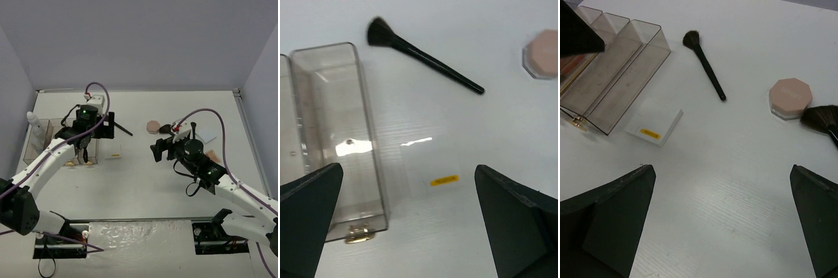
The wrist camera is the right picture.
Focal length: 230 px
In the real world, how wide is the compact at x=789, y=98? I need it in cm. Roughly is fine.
7 cm
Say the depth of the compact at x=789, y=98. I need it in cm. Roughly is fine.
36 cm
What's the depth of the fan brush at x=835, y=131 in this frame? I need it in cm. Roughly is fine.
34 cm
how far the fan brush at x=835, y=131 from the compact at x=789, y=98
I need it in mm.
85 mm
